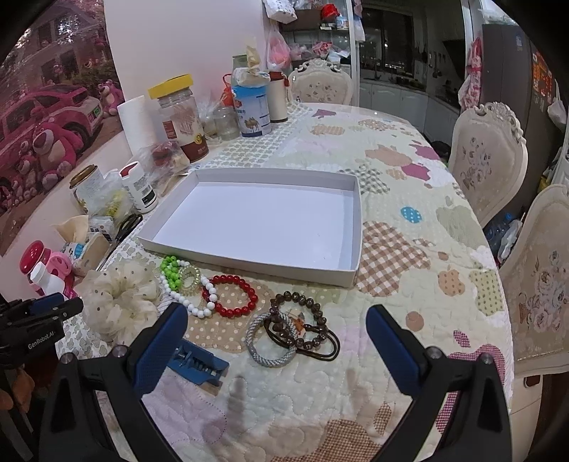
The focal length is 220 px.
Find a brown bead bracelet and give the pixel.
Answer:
(302, 320)

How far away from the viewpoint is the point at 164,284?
27.9 cm

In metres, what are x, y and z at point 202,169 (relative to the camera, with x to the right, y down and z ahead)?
(-0.157, -0.160, 0.438)

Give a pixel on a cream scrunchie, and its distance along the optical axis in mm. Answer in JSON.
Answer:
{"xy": [117, 306], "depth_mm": 210}

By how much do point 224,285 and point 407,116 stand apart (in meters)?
3.510

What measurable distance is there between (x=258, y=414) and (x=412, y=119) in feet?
11.950

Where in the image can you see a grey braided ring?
(271,341)

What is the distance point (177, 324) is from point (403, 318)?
232mm

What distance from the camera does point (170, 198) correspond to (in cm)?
38.4

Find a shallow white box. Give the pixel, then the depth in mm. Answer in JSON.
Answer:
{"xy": [248, 267], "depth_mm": 264}

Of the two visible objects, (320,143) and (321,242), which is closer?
(321,242)

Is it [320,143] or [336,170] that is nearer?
[336,170]

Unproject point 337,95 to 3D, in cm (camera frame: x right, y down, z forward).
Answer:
(45.7, -106.7, 125.5)

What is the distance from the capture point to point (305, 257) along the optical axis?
11.25 inches

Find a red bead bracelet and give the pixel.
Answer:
(254, 296)

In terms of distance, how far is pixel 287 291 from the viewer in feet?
0.815

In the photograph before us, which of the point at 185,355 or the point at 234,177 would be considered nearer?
the point at 185,355

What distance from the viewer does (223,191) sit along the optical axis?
418mm

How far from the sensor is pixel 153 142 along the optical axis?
479 mm

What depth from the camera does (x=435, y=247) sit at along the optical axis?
26.8 centimetres

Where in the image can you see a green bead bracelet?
[171,274]

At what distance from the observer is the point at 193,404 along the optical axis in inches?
6.75
